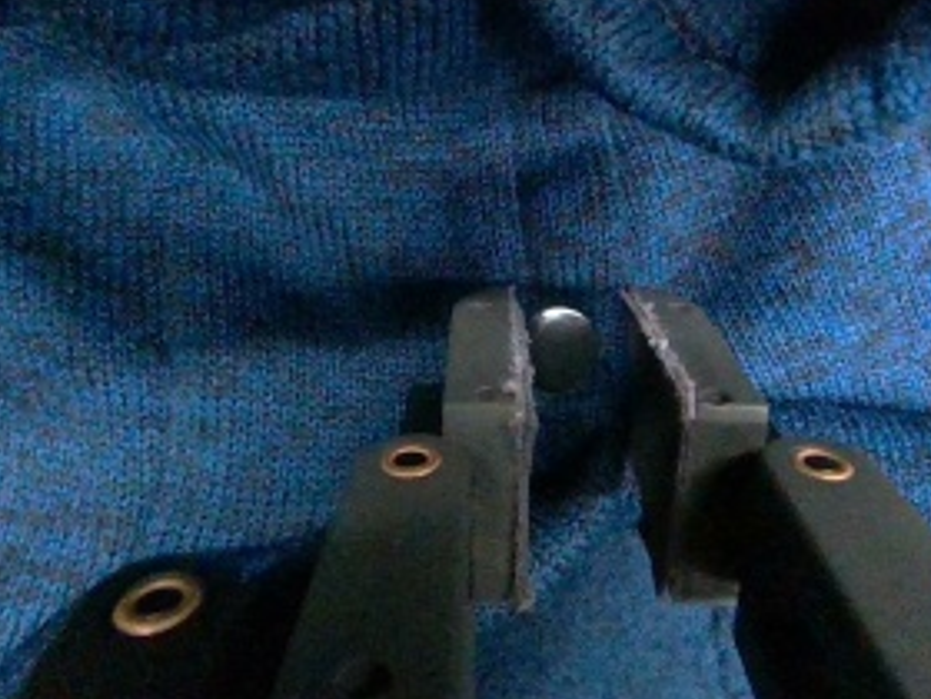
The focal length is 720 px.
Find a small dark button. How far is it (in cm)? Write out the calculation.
Pixel: (563, 347)
Edges: (563, 307), (563, 391)
Apparent size = 391 - 307 = 84 px
Actual size ≈ 1.3 cm
Depth = focal length * actual size / apparent size = 720 * 1.3 / 84 = 11.1 cm
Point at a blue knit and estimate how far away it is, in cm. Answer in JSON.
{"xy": [141, 237], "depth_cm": 9.5}
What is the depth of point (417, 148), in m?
0.110
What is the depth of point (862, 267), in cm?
10.6
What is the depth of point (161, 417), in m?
0.097
